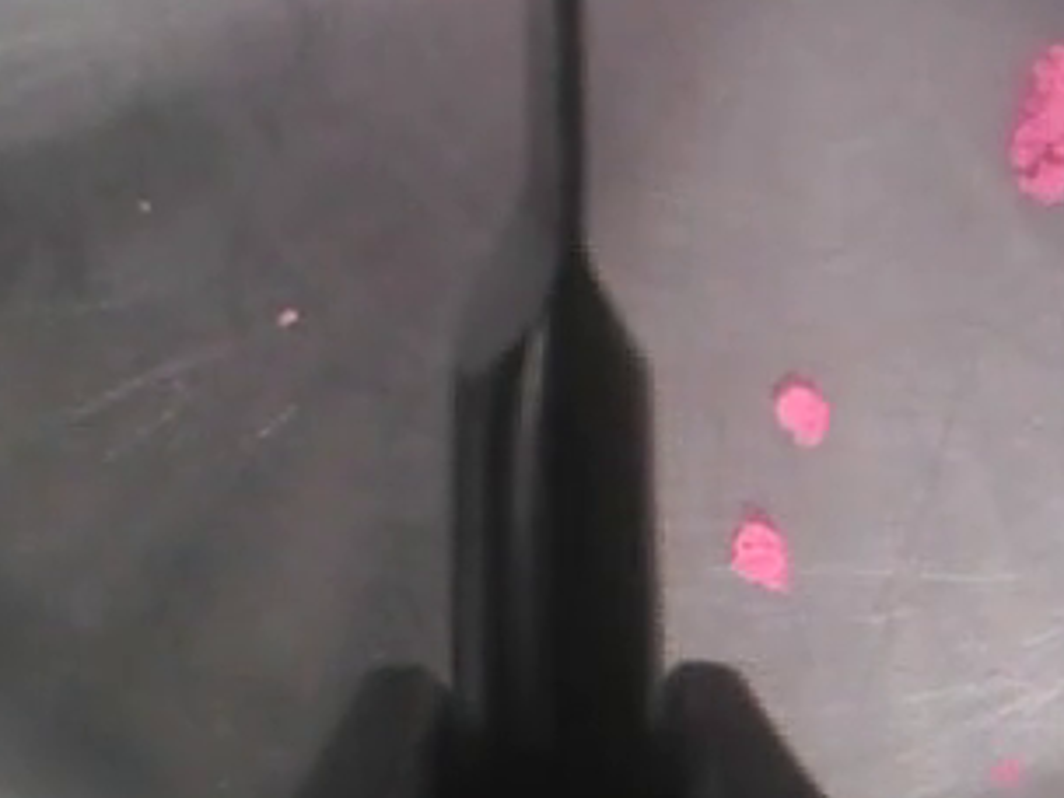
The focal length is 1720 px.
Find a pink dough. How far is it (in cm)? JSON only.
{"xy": [1051, 148], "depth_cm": 17.1}
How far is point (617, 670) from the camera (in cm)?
11.9
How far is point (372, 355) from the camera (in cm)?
16.9
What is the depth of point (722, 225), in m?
0.170
